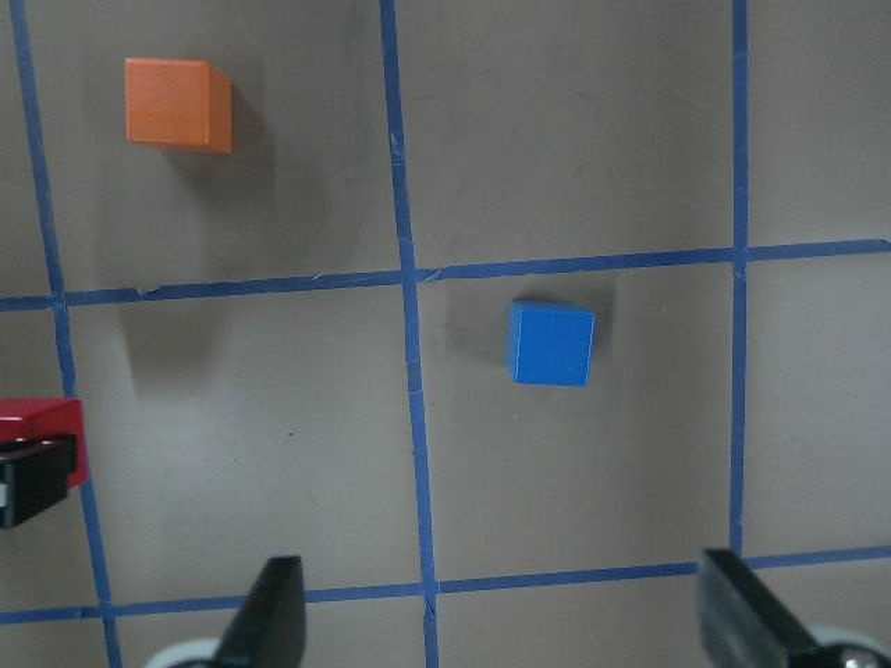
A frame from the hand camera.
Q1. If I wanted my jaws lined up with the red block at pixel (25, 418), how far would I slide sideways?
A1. Left by 23.7 cm

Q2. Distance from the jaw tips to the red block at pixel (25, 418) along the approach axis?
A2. 18.1 cm

